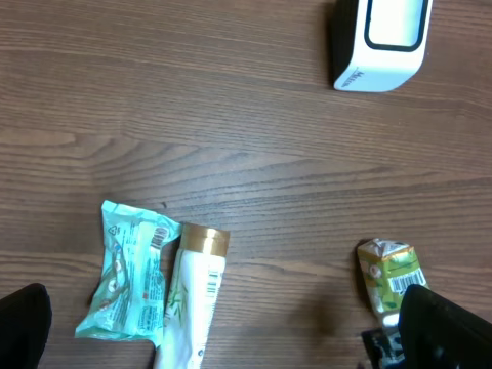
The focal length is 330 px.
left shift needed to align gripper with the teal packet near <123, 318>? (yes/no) yes
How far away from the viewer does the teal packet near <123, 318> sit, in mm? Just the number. 81
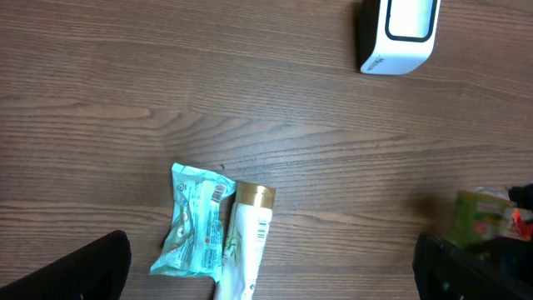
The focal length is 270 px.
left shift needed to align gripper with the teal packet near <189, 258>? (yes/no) yes
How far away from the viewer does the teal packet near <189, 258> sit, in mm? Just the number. 304
